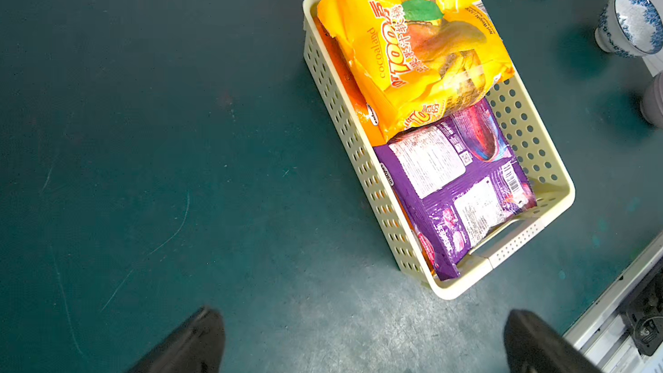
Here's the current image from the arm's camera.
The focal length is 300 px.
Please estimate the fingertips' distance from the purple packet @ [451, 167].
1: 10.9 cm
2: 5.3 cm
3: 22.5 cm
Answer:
3
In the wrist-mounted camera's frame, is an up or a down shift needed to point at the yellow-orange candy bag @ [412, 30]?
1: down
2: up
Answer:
2
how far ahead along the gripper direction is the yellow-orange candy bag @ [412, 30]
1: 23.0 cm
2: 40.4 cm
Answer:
1
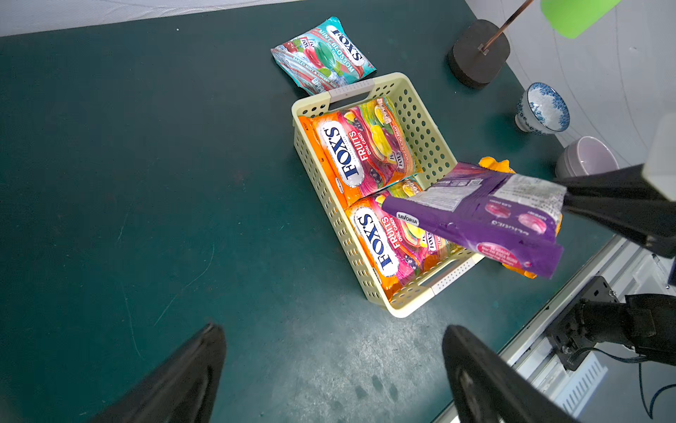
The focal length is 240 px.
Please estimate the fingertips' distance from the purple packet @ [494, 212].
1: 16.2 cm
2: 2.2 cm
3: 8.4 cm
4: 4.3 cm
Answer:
1
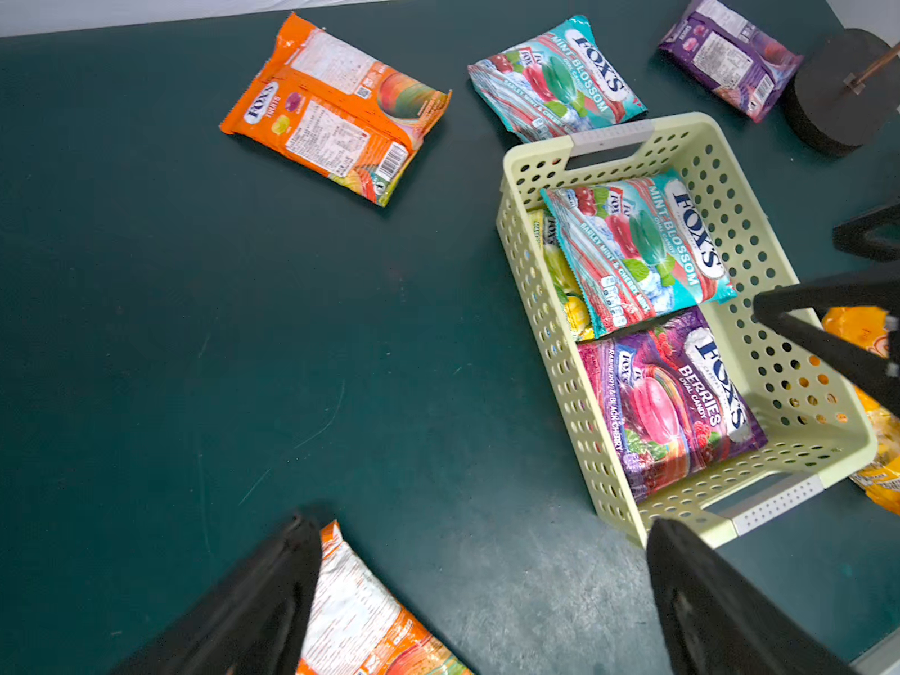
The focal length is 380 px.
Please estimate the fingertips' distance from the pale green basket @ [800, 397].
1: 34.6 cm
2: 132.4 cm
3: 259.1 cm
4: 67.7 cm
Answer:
1
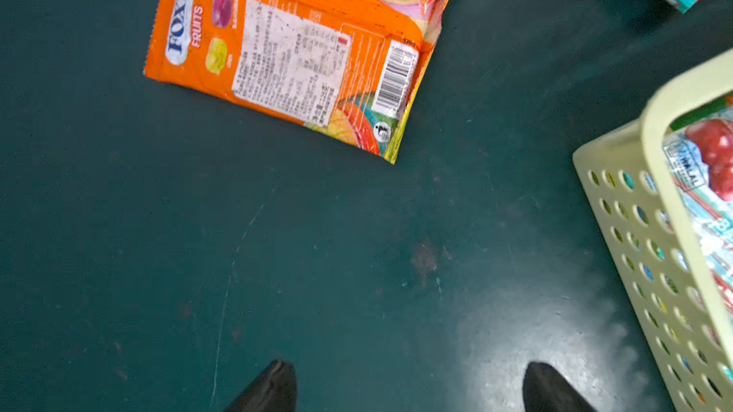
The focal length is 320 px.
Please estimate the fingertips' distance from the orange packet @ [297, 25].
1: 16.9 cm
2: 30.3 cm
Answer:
1
